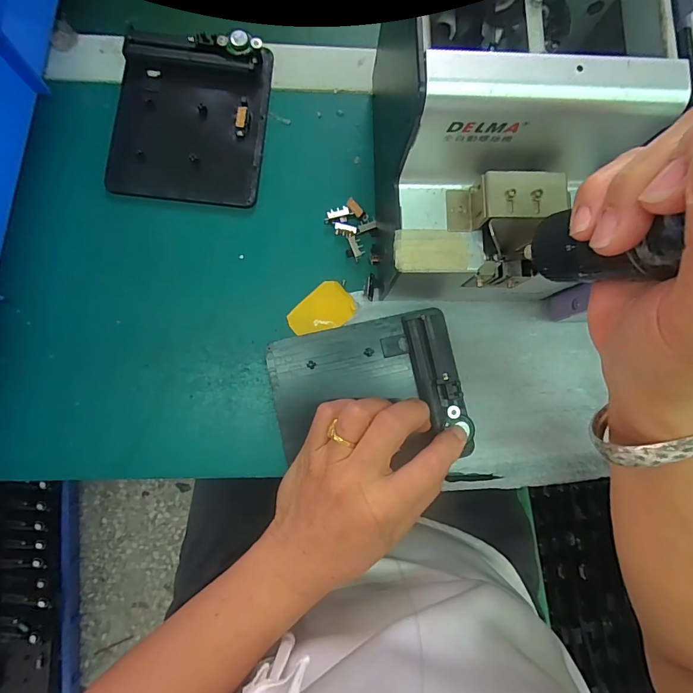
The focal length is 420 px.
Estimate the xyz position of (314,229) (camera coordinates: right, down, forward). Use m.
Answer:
(-0.024, -0.089, 0.317)

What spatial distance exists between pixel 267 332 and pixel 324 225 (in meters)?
0.09

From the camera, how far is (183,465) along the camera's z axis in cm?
30.2

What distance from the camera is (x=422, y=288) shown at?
310 mm

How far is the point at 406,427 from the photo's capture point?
0.796 feet

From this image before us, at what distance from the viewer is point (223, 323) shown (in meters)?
0.31

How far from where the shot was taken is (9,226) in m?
0.30

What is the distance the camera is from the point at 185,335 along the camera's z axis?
12.04 inches

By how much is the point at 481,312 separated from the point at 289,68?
24.6 cm

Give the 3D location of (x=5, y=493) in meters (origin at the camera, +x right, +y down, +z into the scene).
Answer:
(-0.720, 0.310, 0.879)

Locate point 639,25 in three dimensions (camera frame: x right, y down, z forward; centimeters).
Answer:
(14.6, -16.1, 20.8)

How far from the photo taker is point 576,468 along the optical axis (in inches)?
11.63

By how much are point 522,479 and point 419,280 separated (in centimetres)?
16.2

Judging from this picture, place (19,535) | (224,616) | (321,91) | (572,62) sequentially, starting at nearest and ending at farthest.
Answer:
(572,62), (224,616), (321,91), (19,535)

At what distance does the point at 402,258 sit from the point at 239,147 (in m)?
0.17

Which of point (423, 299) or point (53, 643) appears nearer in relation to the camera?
point (423, 299)

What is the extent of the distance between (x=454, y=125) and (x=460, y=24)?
10.7cm

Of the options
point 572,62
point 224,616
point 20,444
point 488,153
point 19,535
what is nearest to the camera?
point 572,62

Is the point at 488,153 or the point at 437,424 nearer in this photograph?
the point at 488,153

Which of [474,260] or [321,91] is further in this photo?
[321,91]

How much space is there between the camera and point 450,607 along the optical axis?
0.26 m

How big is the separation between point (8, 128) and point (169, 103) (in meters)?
0.11

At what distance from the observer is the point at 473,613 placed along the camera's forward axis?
0.27 metres
